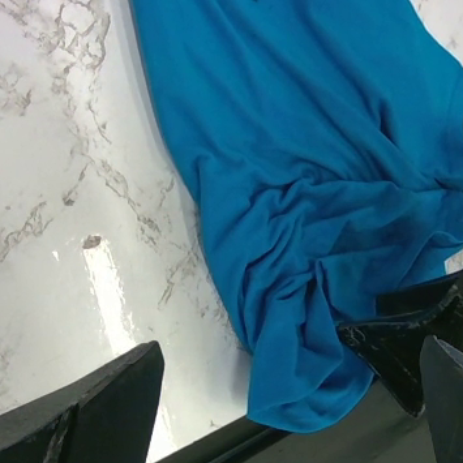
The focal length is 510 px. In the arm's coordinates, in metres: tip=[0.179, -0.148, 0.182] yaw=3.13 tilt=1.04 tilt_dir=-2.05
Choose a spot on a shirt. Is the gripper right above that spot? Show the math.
Shirt: at (300, 167)
Where the gripper would land: (104, 319)
Error right in the image ≈ 0.132 m
Error up in the image ≈ 0.103 m
Image right, in the arm's axes = (cos(yaw), sin(yaw)) = (cos(3.13), sin(3.13)) = (-1.000, 0.012)
Image up, in the arm's axes = (-sin(yaw), cos(yaw)) = (-0.012, -1.000)
Move = error right · image right + error up · image up = 0.132 · (-1.000, 0.012) + 0.103 · (-0.012, -1.000) = (-0.133, -0.101) m
New position = tip + move = (0.179, -0.148) + (-0.133, -0.101) = (0.046, -0.249) m
Length of the move = √((-0.133)² + (-0.101)²) = 0.167 m
Lined up (within 0.02 m)? 0.167 ≥ 0.02, so no
